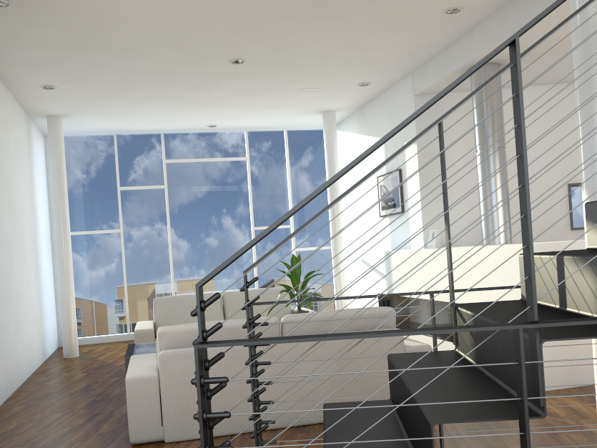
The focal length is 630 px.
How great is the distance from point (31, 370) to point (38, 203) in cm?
186

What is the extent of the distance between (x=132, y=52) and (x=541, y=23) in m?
2.76

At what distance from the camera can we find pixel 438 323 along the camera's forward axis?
188 inches

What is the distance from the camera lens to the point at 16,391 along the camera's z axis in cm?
460

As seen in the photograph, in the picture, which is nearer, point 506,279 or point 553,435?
point 553,435

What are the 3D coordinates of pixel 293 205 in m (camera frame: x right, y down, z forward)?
(-0.06, -0.23, 7.91)

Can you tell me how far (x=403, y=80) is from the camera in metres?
5.87

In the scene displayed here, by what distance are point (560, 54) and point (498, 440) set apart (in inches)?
123

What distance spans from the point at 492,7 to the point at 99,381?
3895mm

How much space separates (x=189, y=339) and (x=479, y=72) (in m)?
3.05

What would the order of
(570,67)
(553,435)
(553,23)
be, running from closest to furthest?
(553,435) < (553,23) < (570,67)

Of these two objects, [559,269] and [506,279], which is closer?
[559,269]

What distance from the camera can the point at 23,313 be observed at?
518 cm

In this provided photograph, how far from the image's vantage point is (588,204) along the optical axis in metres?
2.26

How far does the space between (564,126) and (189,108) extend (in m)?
3.52

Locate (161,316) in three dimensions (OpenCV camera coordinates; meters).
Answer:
(-1.23, 0.83, 5.67)

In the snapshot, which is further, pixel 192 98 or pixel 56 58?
pixel 192 98

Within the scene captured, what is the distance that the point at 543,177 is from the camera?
5.61 metres

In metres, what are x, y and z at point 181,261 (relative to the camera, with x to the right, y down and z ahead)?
(-1.40, 0.45, 7.53)

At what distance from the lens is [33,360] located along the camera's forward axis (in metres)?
5.46

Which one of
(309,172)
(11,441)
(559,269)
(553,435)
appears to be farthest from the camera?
(309,172)

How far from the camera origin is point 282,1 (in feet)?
12.7

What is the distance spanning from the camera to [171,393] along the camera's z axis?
3.05 m
